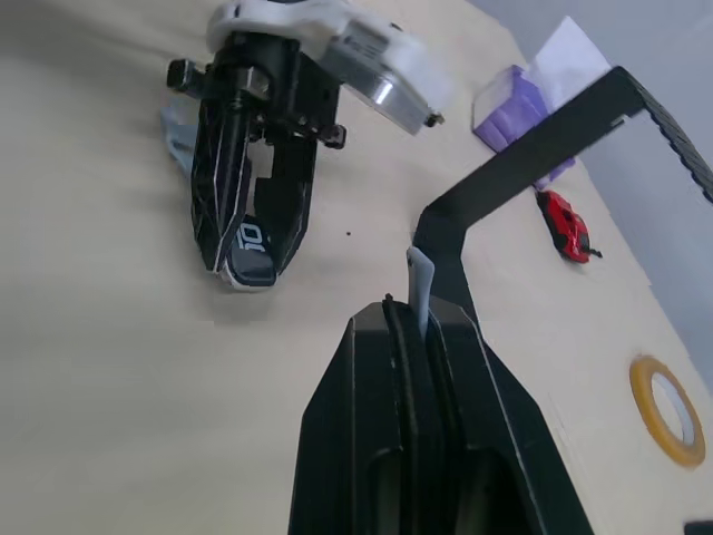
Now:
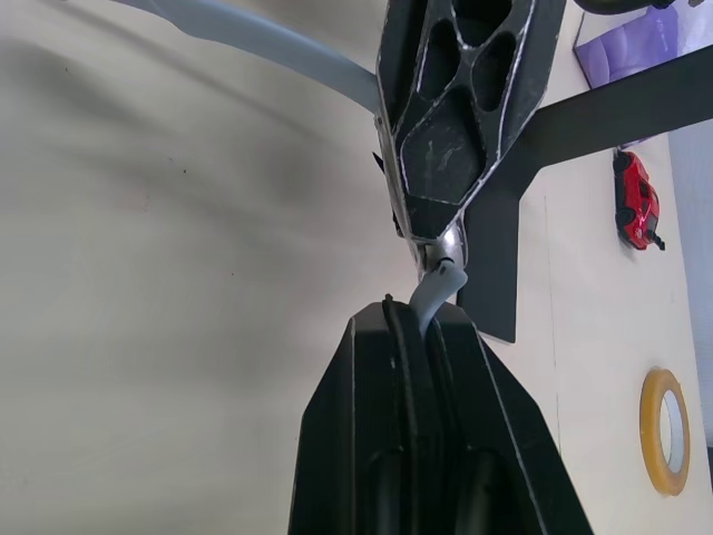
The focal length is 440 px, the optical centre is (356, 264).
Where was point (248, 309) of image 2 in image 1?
[285, 383]
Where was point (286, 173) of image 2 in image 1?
[285, 288]
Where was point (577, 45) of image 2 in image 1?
[474, 127]
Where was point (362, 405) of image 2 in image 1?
on the gripper
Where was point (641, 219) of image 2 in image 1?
[573, 239]
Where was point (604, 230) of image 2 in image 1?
[546, 256]
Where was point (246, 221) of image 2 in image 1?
[268, 326]
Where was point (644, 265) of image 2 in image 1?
[595, 274]
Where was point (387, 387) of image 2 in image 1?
on the gripper
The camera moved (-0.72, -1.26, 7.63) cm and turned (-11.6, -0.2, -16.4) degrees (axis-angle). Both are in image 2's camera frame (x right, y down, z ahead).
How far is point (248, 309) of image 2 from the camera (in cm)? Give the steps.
Same point in image 1: (285, 383)
Lens distortion: small
Corrected for the turn = (285, 383) rotated by (11.6, 0.2, 16.4) degrees = (271, 269)
Parallax in y = 269 − 309 = -40 px
Pixels from centre = 269 − 264 = 5 px
Depth = (focal length × move down − pixels from centre × move ahead) ÷ parallax = (440 × (-1.26) − 5 × 7.63) ÷ (-40) = (-554.4 − 38.15) ÷ (-40) = -592.55 ÷ (-40) = 14.8 cm
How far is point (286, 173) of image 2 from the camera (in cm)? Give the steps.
Same point in image 1: (285, 288)
Lens distortion: small
Corrected for the turn = (285, 288) rotated by (11.6, 0.2, 16.4) degrees = (294, 178)
Parallax in x = 294 − 286 = 8 px, too small to triangulate
Depth ≈ 16.4 cm
